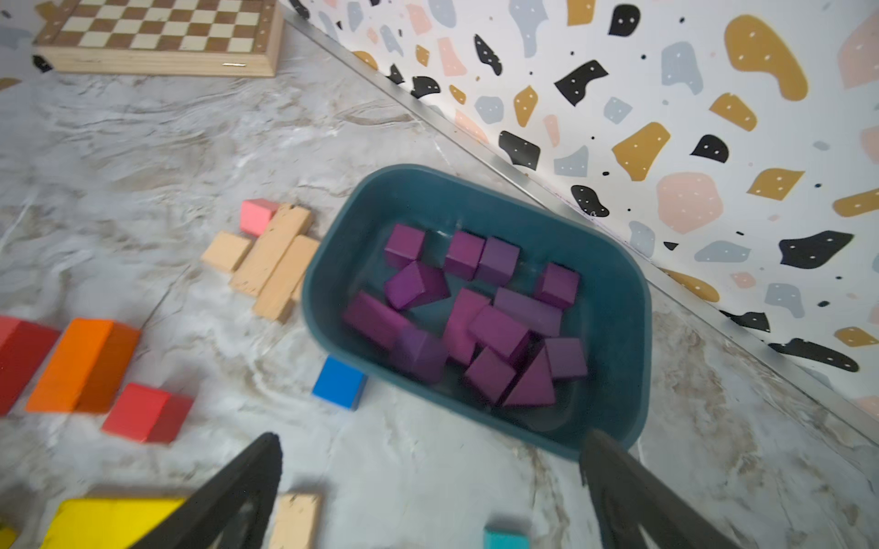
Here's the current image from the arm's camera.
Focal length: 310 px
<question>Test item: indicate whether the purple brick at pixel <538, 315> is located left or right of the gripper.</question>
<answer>Right.</answer>
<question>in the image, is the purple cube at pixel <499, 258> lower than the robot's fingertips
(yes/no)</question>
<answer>No.</answer>
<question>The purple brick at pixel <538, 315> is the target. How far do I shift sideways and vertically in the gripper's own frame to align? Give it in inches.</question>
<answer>3.5 in to the right and 2.5 in down.</answer>
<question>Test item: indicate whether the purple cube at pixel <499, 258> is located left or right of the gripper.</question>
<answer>Right.</answer>
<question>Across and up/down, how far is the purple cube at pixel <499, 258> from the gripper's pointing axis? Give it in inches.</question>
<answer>2.2 in to the right and 1.0 in down.</answer>
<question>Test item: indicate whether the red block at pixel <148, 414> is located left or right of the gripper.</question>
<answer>Left.</answer>
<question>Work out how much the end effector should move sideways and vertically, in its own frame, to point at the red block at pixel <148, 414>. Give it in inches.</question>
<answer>7.4 in to the left and 3.2 in down.</answer>
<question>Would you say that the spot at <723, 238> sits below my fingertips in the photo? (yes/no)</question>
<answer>No.</answer>
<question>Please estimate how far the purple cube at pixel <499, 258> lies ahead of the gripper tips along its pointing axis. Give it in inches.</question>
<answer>7.4 in.</answer>
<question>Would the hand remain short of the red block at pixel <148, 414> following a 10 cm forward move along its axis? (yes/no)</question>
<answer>No.</answer>
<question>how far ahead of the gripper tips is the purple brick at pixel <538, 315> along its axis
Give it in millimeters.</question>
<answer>164 mm.</answer>
